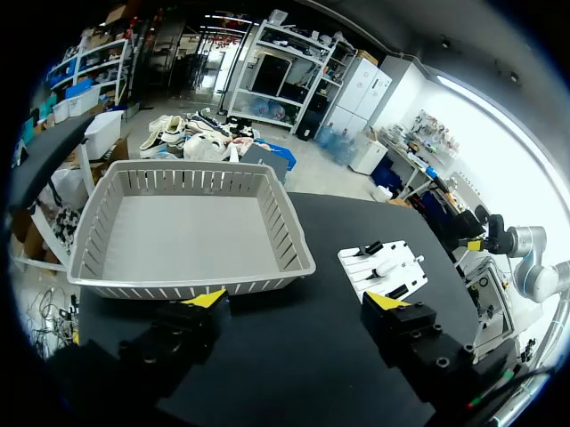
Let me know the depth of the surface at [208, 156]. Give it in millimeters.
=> It's roughly 715 mm from the lens.
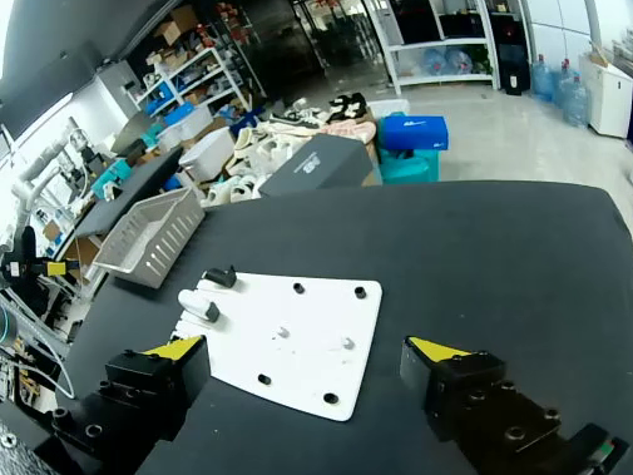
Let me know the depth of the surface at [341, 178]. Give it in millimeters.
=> It's roughly 782 mm from the lens.
